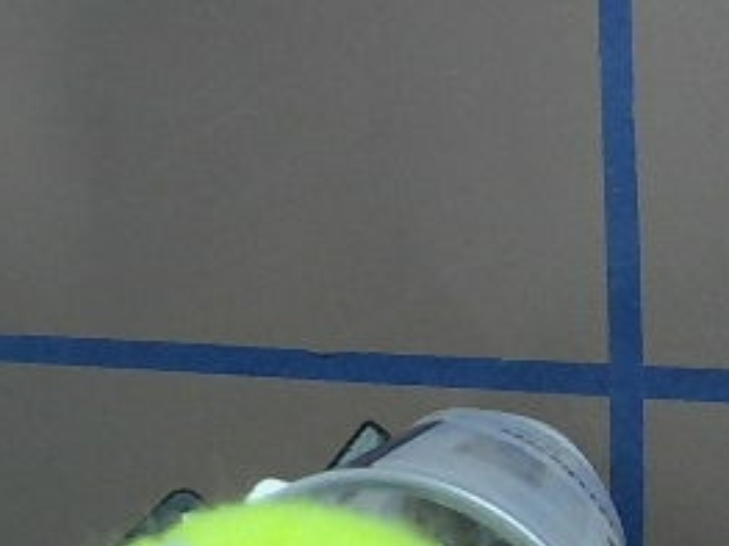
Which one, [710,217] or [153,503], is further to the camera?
[153,503]

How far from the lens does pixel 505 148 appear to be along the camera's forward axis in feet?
1.396

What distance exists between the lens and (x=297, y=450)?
434 mm

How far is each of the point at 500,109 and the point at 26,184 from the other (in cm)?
17.0

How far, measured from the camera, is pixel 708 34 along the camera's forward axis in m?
0.416

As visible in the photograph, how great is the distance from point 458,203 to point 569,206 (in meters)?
0.035

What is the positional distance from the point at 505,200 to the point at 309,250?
0.067 m

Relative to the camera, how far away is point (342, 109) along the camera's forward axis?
43.5 centimetres

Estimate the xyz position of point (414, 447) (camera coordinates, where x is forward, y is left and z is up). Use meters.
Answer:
(0.363, -0.013, -0.047)

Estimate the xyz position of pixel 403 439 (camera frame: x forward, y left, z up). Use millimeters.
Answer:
(414, -11, -51)

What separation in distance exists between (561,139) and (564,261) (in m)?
0.039

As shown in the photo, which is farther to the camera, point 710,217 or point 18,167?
point 18,167

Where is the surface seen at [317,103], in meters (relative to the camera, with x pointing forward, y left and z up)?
(0.436, 0.016, 0.058)

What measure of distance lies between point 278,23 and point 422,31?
0.164 ft

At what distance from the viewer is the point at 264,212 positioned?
1.439ft

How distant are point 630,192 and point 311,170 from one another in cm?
10.2

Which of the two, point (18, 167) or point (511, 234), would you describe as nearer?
point (511, 234)

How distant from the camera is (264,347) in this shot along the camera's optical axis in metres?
0.437

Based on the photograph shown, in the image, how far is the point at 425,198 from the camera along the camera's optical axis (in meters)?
0.429

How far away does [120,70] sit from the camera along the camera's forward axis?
1.473 ft

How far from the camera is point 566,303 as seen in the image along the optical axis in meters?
0.421
